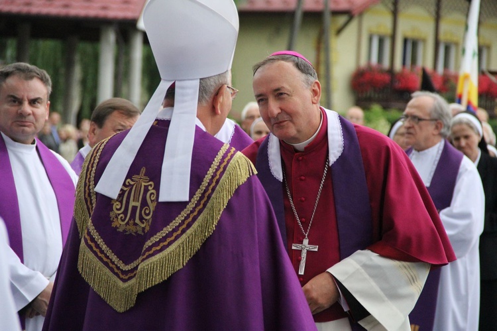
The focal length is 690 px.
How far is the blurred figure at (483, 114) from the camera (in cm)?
1170.3
